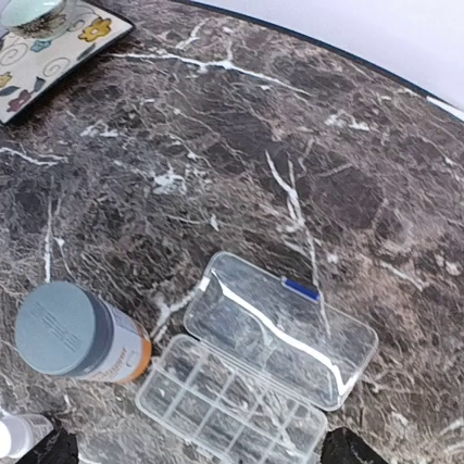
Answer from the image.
A person faces the camera. To push the lid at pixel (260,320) toward the white bottle at pixel (9,437), which way should they slide it, their right or left?
=> right
If the lid tows the white bottle at pixel (9,437) behind it, which way is the pair heading in the image, left or right?
=> right
